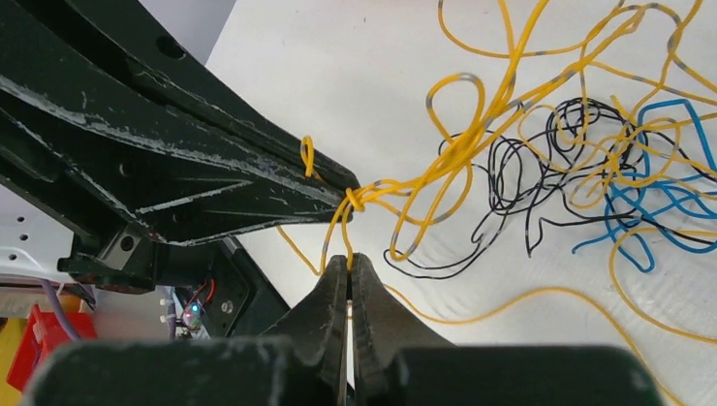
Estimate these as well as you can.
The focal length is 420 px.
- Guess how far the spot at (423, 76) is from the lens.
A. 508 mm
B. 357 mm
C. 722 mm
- B
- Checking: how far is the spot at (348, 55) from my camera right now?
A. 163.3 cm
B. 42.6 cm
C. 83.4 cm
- B
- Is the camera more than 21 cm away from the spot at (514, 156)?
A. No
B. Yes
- B
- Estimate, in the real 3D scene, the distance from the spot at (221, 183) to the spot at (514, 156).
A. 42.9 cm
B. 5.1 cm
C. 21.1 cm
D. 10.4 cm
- C
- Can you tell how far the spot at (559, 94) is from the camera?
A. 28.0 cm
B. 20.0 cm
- A
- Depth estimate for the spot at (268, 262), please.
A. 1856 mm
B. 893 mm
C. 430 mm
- C
